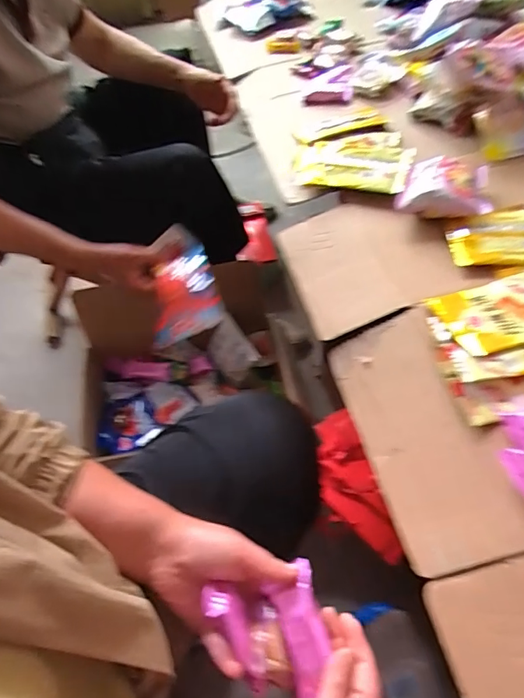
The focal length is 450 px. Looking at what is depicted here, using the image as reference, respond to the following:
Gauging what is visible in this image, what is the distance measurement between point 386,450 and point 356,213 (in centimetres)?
36.6

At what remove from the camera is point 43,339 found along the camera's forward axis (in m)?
1.23

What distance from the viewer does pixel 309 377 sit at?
3.547 ft

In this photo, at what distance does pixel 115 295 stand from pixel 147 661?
540 mm

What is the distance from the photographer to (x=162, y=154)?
2.617 feet

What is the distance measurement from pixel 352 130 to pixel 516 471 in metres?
0.59

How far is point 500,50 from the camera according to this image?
718 millimetres

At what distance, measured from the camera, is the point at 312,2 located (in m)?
1.17

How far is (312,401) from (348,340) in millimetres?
469

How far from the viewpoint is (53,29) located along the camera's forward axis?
0.86m

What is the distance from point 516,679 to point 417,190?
1.818 ft

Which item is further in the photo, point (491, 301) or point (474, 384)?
point (491, 301)

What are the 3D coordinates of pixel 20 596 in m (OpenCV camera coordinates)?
(-0.133, 0.137, 0.252)

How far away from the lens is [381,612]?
0.66m

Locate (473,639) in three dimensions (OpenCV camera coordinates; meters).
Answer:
(0.177, 0.243, 0.382)

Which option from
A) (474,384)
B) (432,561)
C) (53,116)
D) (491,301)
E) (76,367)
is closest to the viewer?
(432,561)

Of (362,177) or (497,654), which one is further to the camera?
(362,177)

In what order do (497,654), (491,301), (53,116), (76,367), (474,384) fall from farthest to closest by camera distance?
1. (76,367)
2. (53,116)
3. (491,301)
4. (474,384)
5. (497,654)

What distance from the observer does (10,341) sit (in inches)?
49.17

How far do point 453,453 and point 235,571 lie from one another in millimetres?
246

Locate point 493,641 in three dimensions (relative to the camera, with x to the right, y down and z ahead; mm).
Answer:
(192, 242, 379)

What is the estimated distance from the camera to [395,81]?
849mm

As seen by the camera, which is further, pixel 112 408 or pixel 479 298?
pixel 112 408
